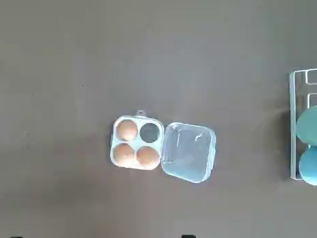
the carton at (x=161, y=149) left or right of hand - right
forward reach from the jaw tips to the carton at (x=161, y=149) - 0.380 metres
